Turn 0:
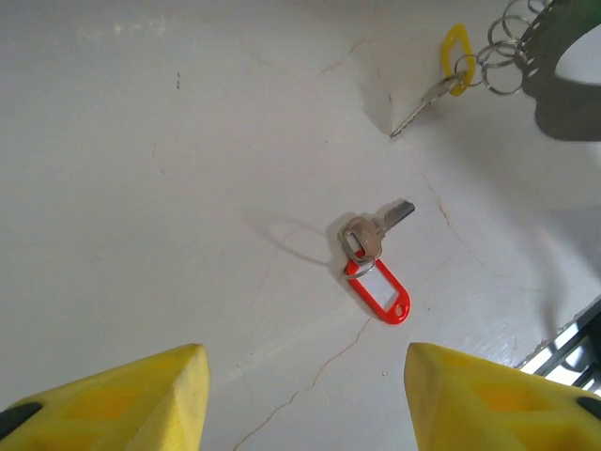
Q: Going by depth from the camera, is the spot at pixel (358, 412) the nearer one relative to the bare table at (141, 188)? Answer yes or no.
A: No.
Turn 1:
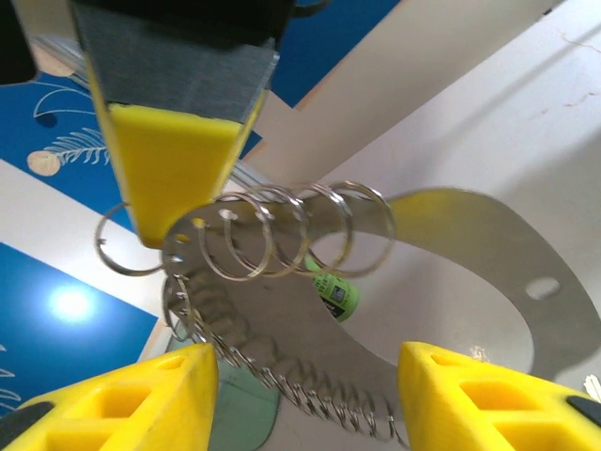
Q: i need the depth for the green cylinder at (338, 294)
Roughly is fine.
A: 17 in.
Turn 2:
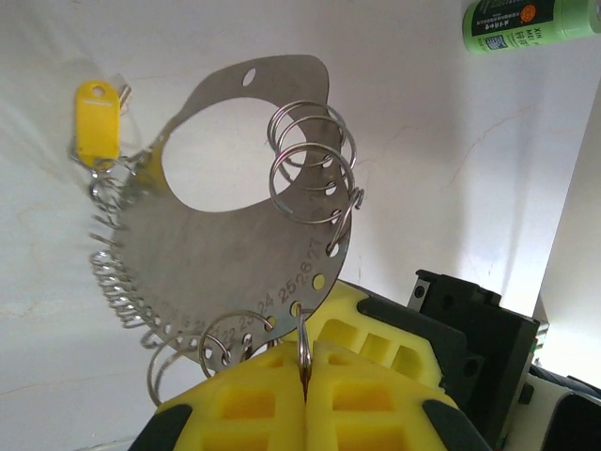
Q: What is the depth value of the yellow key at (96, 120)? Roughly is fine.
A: 8 in.
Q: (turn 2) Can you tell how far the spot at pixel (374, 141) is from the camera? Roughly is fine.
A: 13 in.
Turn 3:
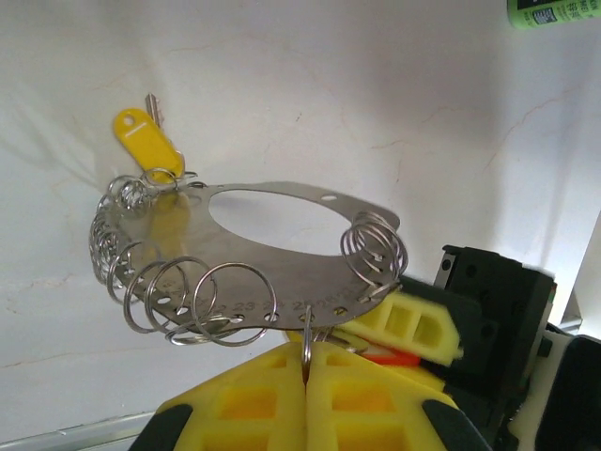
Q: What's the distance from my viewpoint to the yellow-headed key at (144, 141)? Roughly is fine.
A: 9 in.
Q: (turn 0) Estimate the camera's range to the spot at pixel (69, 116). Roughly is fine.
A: 6 in.
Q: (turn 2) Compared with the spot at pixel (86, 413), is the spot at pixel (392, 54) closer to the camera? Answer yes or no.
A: No.
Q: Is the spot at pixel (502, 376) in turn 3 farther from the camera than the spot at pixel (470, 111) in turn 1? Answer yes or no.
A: No.
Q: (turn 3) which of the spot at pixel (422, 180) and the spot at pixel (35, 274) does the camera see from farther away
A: The spot at pixel (422, 180).
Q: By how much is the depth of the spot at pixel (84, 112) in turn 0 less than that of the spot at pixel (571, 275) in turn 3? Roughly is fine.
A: 17 in.
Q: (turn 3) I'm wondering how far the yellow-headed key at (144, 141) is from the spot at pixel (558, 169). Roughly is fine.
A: 19 in.
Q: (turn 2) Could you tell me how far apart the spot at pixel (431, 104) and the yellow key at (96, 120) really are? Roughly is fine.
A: 12 in.
